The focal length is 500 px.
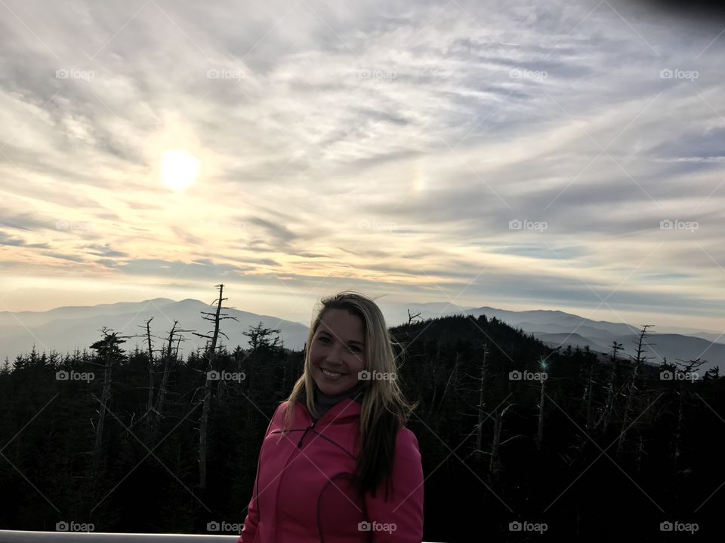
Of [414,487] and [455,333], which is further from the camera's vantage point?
[455,333]

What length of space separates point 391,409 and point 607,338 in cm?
1411

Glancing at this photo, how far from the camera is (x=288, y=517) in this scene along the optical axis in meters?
1.25

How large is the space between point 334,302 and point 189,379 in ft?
37.0

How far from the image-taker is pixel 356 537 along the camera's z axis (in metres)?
1.20

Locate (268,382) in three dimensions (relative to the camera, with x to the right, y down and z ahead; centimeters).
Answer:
(-231, 274, 1227)

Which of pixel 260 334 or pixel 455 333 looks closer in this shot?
pixel 260 334

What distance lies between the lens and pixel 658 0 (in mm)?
1133

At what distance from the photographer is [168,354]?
976 cm

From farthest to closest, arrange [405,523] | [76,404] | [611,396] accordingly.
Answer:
[611,396] > [76,404] > [405,523]

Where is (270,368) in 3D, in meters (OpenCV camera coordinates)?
(-2.26, 2.39, 12.27)

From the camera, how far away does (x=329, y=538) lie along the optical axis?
120cm

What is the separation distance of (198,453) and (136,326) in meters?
4.80

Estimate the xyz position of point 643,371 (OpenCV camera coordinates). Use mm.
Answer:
(7948, 2827, 14086)

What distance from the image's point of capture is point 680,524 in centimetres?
1238

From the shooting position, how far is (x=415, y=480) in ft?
3.96

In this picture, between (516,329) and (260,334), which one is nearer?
(260,334)

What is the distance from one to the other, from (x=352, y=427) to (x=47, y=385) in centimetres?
1366

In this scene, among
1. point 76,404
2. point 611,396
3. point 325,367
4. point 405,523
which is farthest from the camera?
point 611,396

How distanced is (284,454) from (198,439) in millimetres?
11976

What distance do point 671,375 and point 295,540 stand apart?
13.7m

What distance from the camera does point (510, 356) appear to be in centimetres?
1592

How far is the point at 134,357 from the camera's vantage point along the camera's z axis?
10914 millimetres
